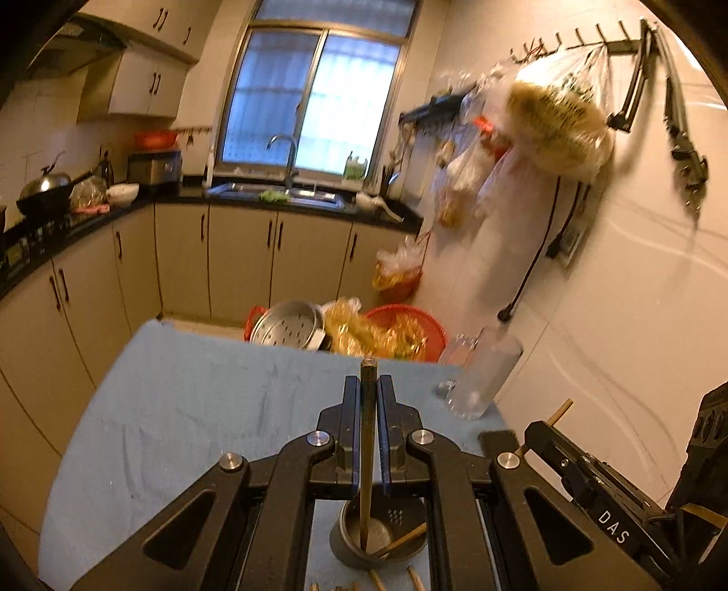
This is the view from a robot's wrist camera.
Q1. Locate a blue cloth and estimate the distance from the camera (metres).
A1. (182, 409), 0.313 m

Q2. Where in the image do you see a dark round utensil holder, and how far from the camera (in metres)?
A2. (346, 541), 0.167 m

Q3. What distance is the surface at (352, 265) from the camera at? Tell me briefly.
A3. Approximately 1.394 m.

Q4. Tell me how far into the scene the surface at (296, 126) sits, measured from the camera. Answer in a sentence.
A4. That's 1.516 m.

